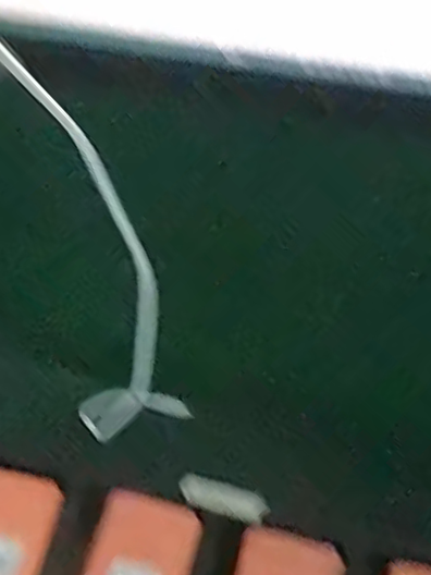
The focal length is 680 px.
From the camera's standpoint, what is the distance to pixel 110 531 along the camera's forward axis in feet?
1.83

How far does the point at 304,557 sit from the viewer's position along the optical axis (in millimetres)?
550

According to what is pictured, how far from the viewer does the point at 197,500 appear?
0.56 meters

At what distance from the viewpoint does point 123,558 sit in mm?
550

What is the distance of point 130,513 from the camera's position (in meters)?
0.56

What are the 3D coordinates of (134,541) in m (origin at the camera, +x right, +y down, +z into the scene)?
(-0.065, 0.205, 0.555)

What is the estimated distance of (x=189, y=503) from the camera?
1.841 ft

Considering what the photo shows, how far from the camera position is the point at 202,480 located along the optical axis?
22.29 inches

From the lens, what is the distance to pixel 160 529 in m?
0.56

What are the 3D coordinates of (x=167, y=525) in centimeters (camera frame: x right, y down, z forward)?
(-3.9, 19.5, 56.2)

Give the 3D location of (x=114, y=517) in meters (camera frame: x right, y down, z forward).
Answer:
(-0.082, 0.188, 0.561)

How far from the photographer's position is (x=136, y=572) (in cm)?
54.7
